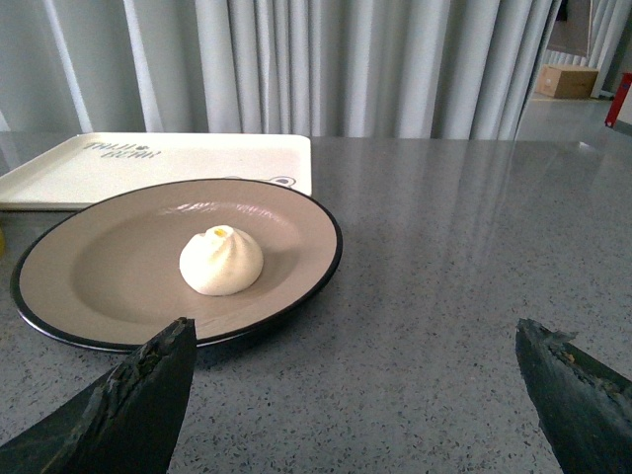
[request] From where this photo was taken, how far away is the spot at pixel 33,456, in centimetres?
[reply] around 5.7 centimetres
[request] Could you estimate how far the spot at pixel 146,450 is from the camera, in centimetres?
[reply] around 7.7 centimetres
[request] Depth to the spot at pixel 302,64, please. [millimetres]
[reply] around 643 millimetres
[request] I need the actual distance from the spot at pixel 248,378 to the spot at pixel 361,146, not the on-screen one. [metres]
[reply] around 0.509 metres
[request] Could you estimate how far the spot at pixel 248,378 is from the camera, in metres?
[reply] around 0.243 metres
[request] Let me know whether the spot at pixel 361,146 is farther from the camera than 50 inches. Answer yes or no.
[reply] no
